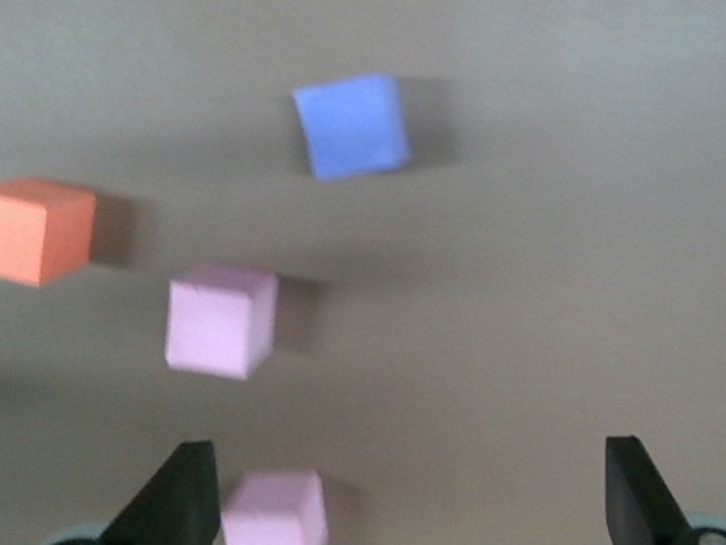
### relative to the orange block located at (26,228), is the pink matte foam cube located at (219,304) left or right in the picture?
Right

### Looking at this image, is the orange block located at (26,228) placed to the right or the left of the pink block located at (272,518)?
Left

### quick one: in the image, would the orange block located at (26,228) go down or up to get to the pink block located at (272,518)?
Down

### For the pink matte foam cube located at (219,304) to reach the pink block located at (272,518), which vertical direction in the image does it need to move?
Down

